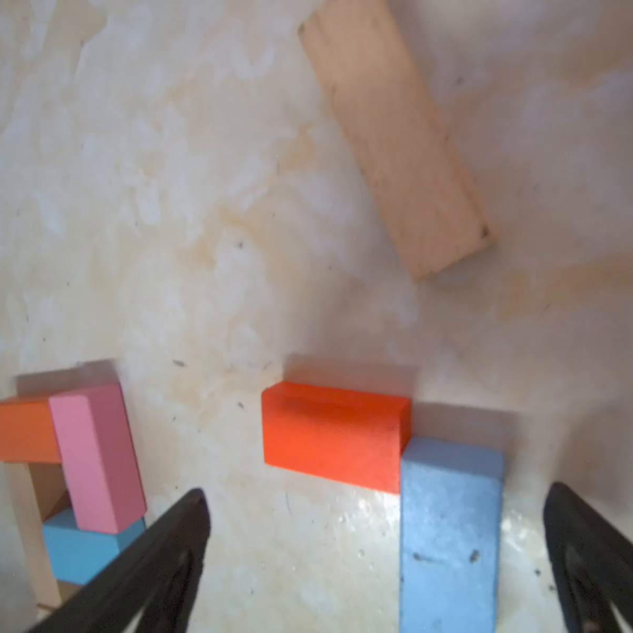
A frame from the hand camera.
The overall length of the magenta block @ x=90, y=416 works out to 2.4 in.
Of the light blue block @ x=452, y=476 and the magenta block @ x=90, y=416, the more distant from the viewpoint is the magenta block.
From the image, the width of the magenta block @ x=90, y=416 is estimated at 1.3 in.
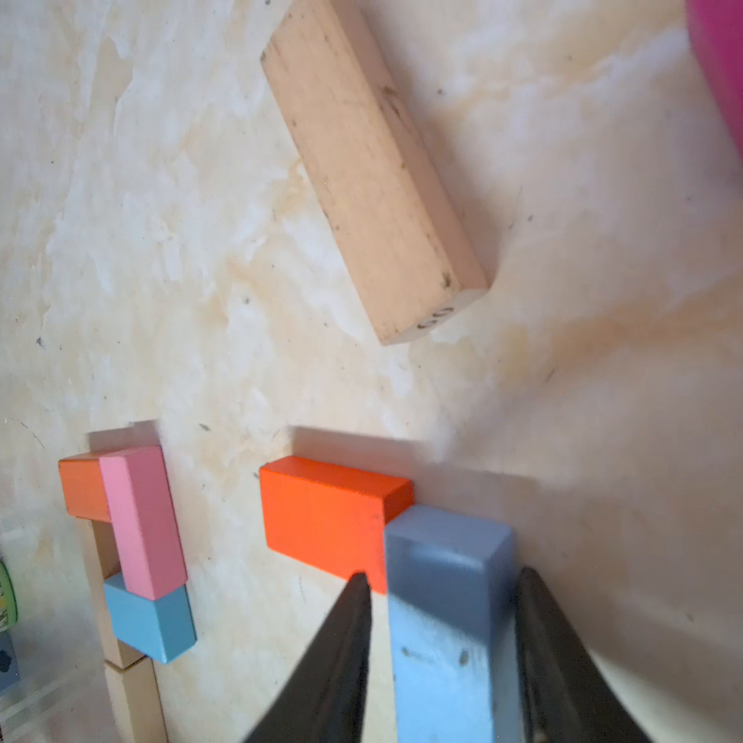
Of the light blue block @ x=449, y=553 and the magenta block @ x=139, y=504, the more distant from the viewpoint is the magenta block.
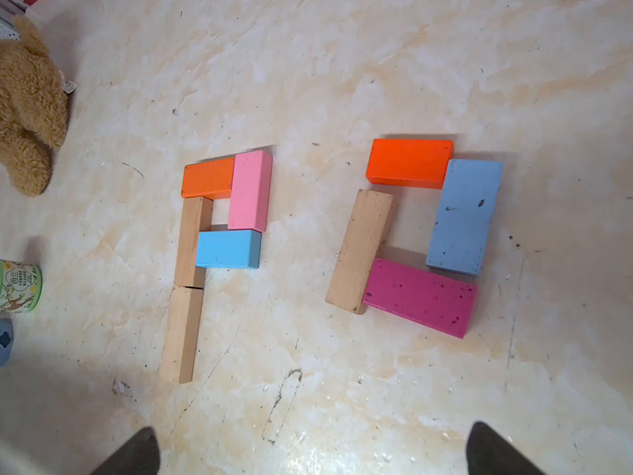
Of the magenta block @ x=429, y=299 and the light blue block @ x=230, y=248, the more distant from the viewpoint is the light blue block.
